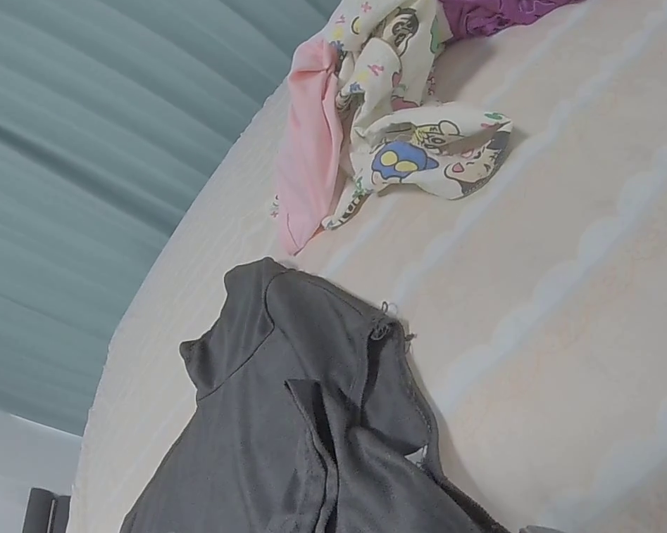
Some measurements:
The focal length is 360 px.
Prompt: Which object lies further away from the lens, the spot at pixel (167, 357) or the spot at pixel (129, 237)? Tell me briefly.
Response: The spot at pixel (129, 237), it's more distant.

Prompt: Kindly provide the distance between the spot at pixel (198, 489) and the spot at pixel (315, 185). I need it in cm. Tell me briefly.
Response: Straight line: 29 cm.

Prompt: Find the distance between the spot at pixel (315, 185) and the camera. I need it in cm. Tell me briefly.
Response: About 31 cm.

Prompt: From where this photo was taken, how far away is the spot at pixel (205, 459)? I need it in cm. Tell me briefly.
Response: Depth: 29 cm.

Prompt: Which lies at the greater depth: the spot at pixel (565, 202) or the spot at pixel (198, 489)? Tell me briefly.
Response: The spot at pixel (198, 489) is the farther one.

Prompt: Find the depth of the spot at pixel (127, 190). I need it in cm. Tell me briefly.
Response: Approximately 151 cm.

